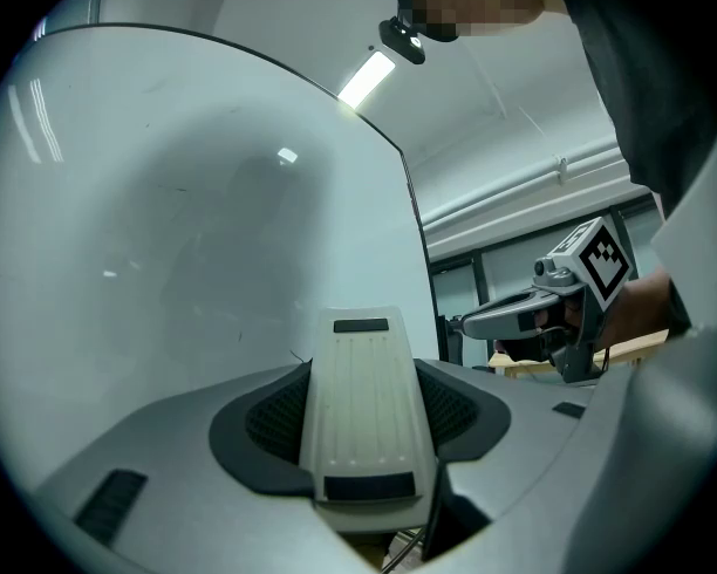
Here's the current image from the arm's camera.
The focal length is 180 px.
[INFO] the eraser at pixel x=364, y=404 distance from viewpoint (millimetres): 81
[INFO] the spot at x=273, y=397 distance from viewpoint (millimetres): 66
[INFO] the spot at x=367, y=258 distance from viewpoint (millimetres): 274
